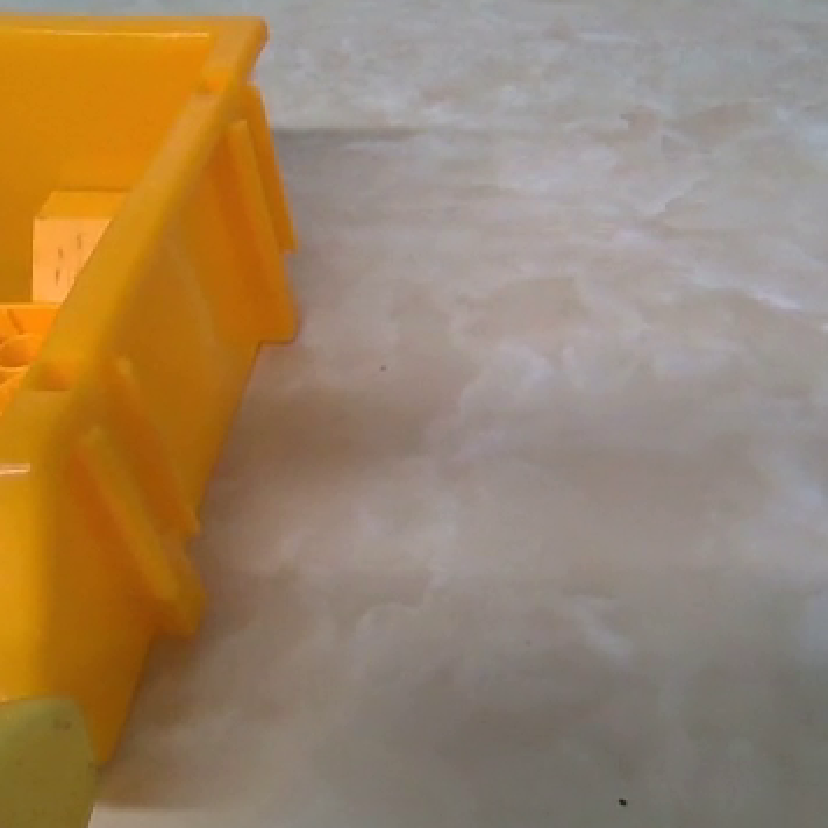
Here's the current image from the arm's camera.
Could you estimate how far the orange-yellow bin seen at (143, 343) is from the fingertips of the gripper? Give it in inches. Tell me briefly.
The orange-yellow bin seen at (143, 343) is 4 inches away.

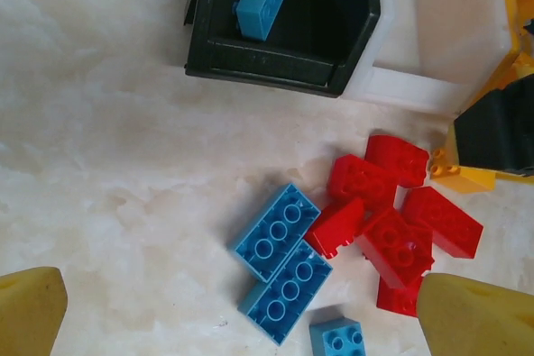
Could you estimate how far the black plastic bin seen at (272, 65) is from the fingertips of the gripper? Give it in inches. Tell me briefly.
The black plastic bin seen at (272, 65) is 7 inches away.

